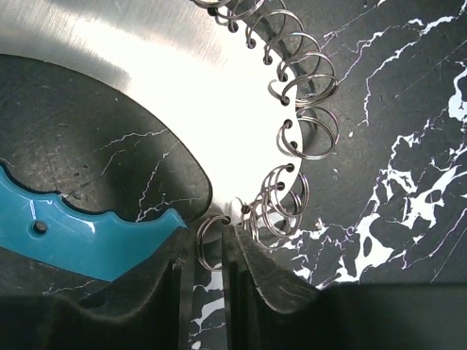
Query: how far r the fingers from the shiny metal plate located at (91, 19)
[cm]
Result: 8.8 centimeters
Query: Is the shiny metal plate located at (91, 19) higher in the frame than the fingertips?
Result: yes
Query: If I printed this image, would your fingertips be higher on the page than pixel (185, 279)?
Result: yes
